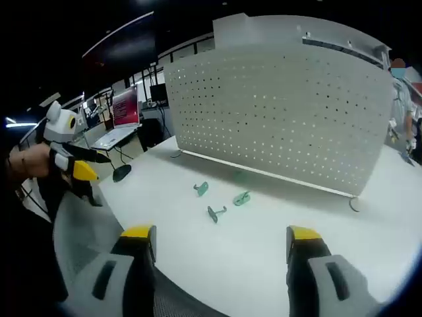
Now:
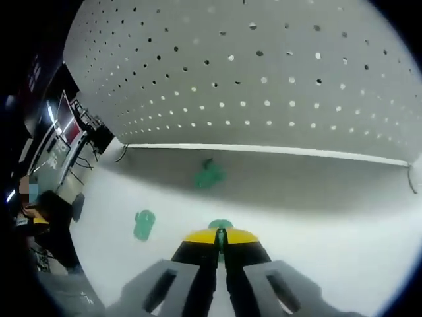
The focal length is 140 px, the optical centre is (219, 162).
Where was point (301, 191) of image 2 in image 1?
[276, 190]
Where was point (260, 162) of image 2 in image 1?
[261, 177]
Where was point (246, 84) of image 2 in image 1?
[265, 145]
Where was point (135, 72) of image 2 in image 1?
[222, 120]
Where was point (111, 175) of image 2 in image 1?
[166, 163]
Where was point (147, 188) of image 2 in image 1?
[201, 175]
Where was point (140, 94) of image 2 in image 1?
[218, 130]
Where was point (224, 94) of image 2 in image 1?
[256, 146]
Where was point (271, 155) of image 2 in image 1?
[267, 176]
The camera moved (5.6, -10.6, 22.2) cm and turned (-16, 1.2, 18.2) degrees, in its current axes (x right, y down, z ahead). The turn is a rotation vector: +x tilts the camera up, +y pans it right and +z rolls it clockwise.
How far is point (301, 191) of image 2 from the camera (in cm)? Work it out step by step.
Match in image 1: (276, 190)
Lens distortion: too large to triangulate
Estimated depth ~ 13.7 cm
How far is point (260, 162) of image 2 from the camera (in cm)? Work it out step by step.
Match in image 1: (261, 177)
Lens distortion: small
With the camera's turn undone = (261, 177) rotated by (16, -1.2, -18.2) degrees = (255, 125)
Shift in y = 125 - 162 = -37 px
Pixels from centre = 125 - 162 = -37 px
Depth = (focal length * move down - pixels from centre * move ahead) / shift = (140 * (-10.6) - (-37) * 22.2) / (-37) = (-1484 - (-821.4)) / (-37) = -662.6 / (-37) = 17.9 cm
